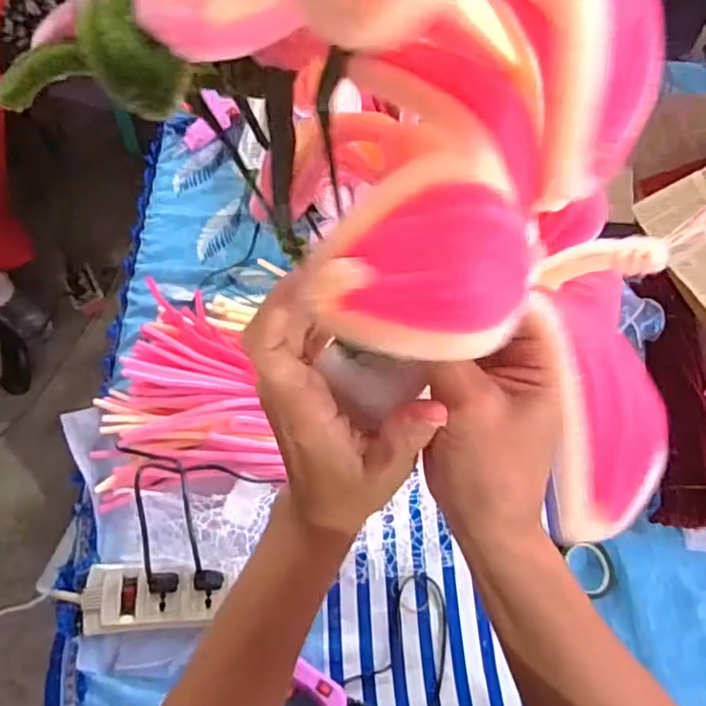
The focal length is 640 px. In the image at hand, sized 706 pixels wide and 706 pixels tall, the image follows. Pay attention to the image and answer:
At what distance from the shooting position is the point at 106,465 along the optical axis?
2.278ft

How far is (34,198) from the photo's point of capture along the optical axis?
1590 millimetres

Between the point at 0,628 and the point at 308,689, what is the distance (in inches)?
38.15

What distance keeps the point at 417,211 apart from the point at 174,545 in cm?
60.3

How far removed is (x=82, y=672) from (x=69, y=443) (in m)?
0.221

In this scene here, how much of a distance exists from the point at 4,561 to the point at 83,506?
82.9 cm

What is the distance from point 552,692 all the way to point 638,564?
0.439m

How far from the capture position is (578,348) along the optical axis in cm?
14.5

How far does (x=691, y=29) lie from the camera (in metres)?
1.766

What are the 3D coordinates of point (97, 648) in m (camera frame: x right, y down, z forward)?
(-0.245, 0.285, 0.625)

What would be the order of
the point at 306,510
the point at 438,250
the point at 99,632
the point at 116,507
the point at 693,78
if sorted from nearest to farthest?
1. the point at 438,250
2. the point at 306,510
3. the point at 99,632
4. the point at 116,507
5. the point at 693,78

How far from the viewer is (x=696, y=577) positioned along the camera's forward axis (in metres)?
0.660

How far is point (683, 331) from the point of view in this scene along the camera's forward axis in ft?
2.363

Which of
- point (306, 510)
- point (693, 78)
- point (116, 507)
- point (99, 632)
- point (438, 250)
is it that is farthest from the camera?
point (693, 78)

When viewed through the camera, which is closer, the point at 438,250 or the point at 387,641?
the point at 438,250

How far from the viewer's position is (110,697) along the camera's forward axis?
23.90 inches

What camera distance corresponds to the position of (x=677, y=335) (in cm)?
72.2

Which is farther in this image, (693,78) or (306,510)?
(693,78)

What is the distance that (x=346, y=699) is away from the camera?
0.596 meters

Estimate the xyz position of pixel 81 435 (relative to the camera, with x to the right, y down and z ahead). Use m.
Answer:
(-0.285, 0.087, 0.685)

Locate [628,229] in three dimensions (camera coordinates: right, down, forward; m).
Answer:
(0.336, -0.151, 0.759)

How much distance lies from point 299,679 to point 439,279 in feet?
1.894

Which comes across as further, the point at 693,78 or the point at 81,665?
the point at 693,78
